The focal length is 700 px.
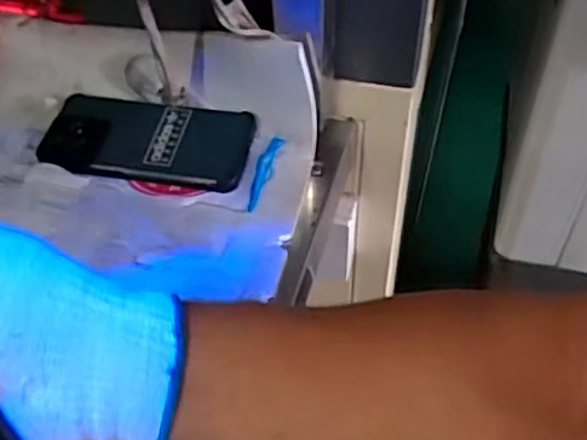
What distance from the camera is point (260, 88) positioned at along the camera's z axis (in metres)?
0.555

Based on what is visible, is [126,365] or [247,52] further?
[247,52]

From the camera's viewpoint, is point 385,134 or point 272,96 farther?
point 385,134

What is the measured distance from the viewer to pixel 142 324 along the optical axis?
0.919 feet

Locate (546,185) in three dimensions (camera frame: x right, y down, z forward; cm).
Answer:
(25.9, -3.5, 71.3)

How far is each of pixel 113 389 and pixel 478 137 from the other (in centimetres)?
103.3

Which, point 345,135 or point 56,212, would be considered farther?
point 345,135

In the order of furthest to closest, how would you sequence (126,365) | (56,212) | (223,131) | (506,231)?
(506,231), (223,131), (56,212), (126,365)

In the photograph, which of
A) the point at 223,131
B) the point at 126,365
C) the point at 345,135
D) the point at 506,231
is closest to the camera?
the point at 126,365

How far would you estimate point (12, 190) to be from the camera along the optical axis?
526 millimetres

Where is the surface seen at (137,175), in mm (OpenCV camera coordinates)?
(-122, -34, 542)

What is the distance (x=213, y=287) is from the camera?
48.4cm

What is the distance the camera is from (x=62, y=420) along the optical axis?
0.277m

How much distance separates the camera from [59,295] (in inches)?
10.60

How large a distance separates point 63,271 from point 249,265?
0.226 metres

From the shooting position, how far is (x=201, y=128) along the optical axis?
56.7 centimetres

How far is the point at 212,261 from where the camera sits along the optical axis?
49.3cm

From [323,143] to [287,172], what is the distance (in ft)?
0.233

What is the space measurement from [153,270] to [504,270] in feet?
1.465

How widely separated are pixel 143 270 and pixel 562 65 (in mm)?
410

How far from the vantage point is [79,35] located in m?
0.614

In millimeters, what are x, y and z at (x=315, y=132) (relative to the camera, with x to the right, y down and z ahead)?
(18, -74, 589)

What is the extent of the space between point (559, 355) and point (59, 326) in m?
0.228
